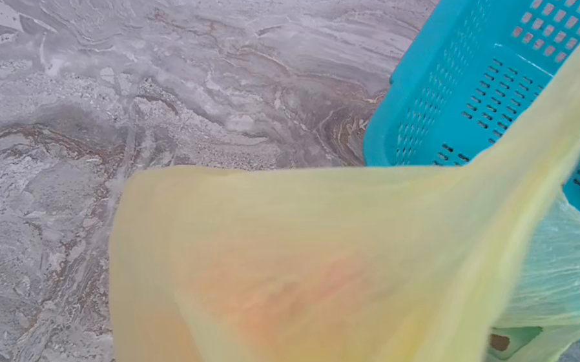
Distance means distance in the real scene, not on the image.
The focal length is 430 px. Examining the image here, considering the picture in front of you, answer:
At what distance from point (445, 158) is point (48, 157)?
0.330 metres

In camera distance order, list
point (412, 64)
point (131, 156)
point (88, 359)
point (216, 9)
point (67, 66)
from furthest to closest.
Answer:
point (216, 9) > point (67, 66) > point (131, 156) > point (88, 359) > point (412, 64)

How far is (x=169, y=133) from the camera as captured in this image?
1.226ft

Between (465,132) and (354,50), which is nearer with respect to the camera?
(465,132)

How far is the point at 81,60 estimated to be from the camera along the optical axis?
0.399m

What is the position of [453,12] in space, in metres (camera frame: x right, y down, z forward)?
(0.107, -0.101, 0.297)

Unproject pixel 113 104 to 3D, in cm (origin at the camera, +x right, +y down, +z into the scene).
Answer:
(-15.1, -5.9, 38.3)

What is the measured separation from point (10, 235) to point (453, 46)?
356mm

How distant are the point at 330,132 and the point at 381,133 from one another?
0.395 feet

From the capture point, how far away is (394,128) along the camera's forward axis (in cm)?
27.3

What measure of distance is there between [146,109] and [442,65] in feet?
0.785

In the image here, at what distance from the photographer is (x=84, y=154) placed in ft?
1.194

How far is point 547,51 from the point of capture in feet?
1.311

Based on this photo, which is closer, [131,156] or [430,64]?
[430,64]

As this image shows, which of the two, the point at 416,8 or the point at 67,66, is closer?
the point at 67,66

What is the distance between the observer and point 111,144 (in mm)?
369

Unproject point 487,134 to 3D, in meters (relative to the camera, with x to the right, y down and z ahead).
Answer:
(0.170, -0.036, 0.380)

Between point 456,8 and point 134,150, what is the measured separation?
26.1cm

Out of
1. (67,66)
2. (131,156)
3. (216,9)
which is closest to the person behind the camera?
(131,156)

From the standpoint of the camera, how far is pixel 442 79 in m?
0.332

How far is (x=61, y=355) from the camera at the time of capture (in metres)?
0.304

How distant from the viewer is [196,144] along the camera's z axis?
1.217 feet

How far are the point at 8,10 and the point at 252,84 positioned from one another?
0.765ft
